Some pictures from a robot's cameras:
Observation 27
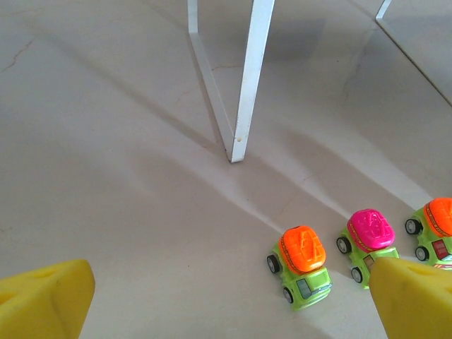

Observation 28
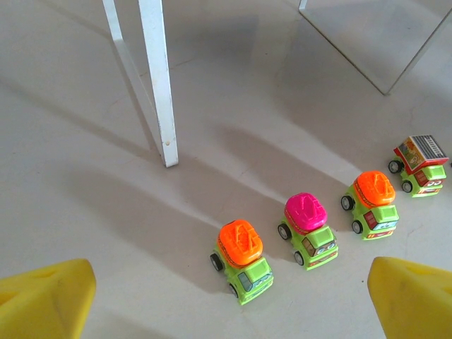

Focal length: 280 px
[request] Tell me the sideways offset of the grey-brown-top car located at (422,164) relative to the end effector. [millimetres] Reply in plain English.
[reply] Best guess: 171 mm to the right.
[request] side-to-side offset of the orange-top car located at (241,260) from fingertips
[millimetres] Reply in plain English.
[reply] 8 mm to the right.
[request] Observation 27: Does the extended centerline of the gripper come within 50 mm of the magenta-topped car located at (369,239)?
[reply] No
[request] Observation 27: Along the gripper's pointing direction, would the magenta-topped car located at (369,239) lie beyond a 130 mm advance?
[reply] No
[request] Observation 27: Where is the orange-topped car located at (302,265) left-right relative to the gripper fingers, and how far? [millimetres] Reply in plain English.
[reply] It comes to 47 mm to the right.
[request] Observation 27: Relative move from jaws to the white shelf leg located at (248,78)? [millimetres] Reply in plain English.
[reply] You'd move 11 mm to the right, 48 mm up and 113 mm forward.
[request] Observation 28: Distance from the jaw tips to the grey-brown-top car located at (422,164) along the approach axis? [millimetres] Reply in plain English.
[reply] 153 mm more.
